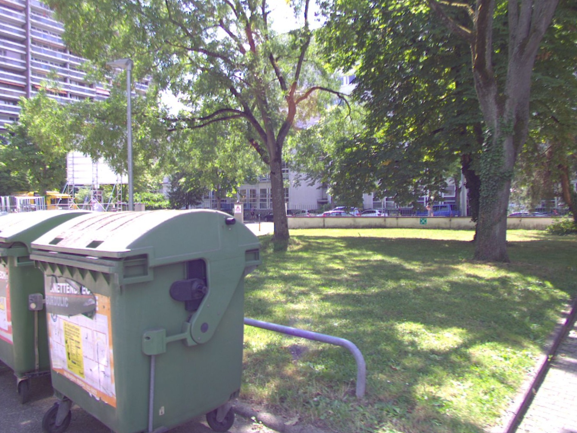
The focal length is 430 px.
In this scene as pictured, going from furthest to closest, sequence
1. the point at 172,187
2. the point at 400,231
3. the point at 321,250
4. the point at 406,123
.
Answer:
the point at 172,187, the point at 400,231, the point at 406,123, the point at 321,250

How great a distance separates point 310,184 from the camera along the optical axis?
2364 inches

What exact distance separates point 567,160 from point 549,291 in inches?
551

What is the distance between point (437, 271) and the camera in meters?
8.42

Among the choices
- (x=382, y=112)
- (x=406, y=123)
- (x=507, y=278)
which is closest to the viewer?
(x=507, y=278)

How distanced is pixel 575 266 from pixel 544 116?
542 cm

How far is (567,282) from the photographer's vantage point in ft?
25.7

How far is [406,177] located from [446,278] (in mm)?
8519

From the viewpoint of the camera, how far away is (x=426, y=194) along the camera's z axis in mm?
16386

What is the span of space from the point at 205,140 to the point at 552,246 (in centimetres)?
1317

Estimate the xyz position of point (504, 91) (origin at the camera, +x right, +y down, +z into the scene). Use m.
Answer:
(4.52, -2.57, 9.43)

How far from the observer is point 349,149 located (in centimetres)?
1837

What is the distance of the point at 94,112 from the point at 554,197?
19.7m

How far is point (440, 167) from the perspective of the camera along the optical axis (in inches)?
572

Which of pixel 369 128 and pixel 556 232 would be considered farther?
pixel 556 232

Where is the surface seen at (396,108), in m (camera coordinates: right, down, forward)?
(3.86, -3.77, 15.74)

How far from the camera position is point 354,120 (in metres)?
22.1

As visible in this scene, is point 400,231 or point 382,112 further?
point 400,231

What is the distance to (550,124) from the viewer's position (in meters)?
13.2

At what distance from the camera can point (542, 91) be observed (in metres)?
12.3

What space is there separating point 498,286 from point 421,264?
213 cm

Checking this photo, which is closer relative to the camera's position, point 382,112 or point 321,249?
point 321,249

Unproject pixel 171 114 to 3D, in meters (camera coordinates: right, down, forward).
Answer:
(-3.97, -3.37, 14.16)
